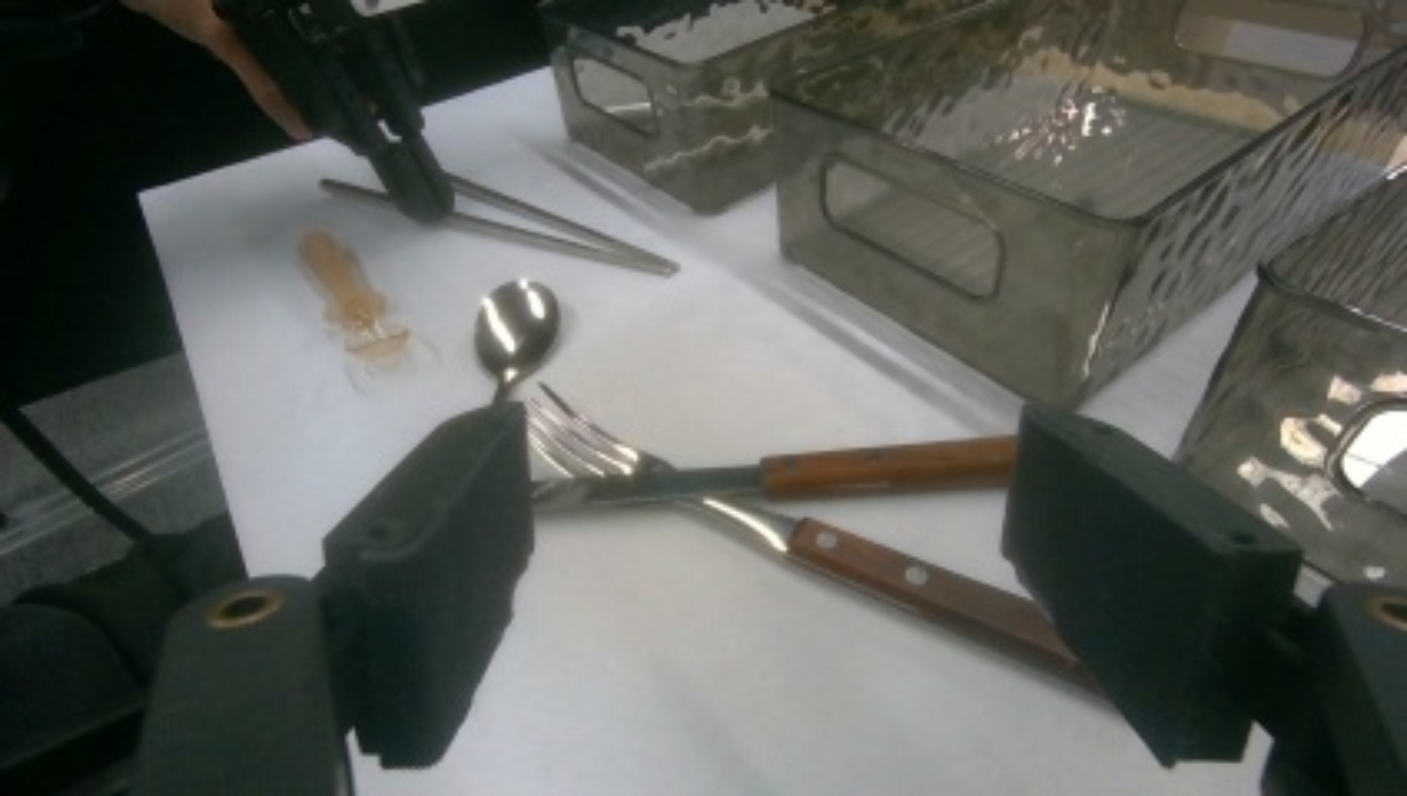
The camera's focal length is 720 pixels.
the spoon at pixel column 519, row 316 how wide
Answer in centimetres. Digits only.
4.1
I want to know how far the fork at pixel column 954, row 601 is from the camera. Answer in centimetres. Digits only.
19.1
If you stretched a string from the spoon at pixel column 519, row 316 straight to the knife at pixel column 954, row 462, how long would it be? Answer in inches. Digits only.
7.2
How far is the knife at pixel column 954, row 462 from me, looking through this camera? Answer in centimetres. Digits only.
22.5
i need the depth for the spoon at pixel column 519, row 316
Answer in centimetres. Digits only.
30.2
